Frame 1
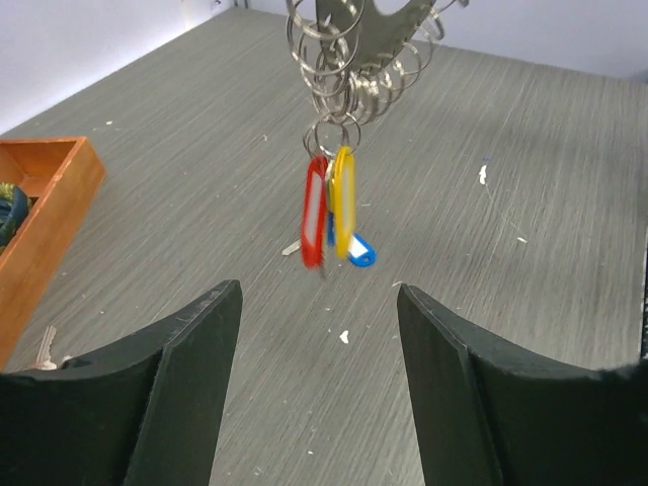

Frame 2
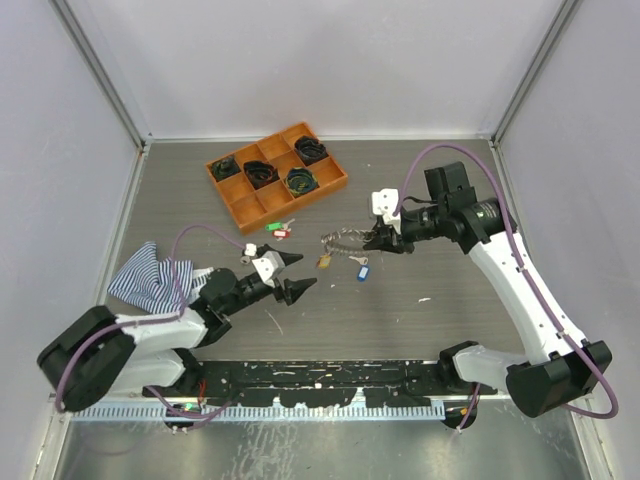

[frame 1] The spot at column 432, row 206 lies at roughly 38.5 centimetres from the camera.
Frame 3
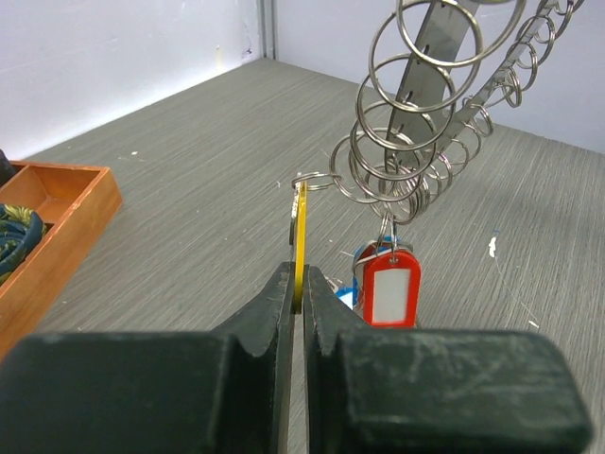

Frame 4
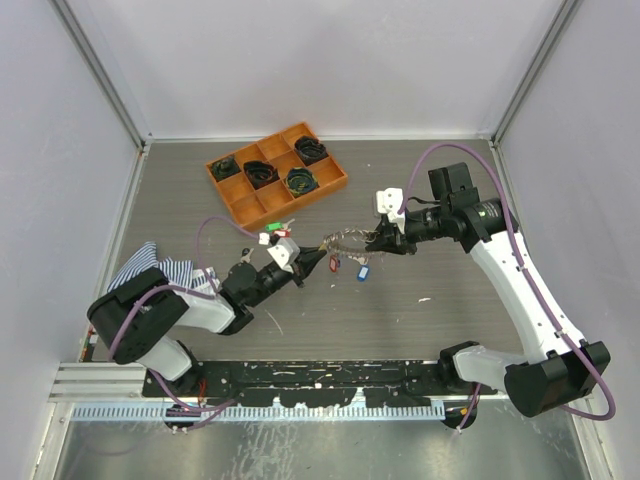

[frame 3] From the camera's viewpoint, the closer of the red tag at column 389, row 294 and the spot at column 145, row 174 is the red tag at column 389, row 294.
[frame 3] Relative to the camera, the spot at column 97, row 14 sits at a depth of 52.5 centimetres.
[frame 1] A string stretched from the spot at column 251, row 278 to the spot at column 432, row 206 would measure 18.6 centimetres.
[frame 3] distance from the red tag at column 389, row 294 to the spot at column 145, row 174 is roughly 40.8 centimetres
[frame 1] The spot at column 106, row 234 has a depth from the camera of 37.7 centimetres.
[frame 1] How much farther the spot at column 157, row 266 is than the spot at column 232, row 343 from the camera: 21.6 centimetres.
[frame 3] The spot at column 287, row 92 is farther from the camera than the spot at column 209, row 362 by 61.3 centimetres.
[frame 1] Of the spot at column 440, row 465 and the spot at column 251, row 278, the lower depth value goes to the spot at column 440, row 465.
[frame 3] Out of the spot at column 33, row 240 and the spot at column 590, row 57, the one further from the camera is the spot at column 590, row 57.
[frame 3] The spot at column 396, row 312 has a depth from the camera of 15.3 centimetres.
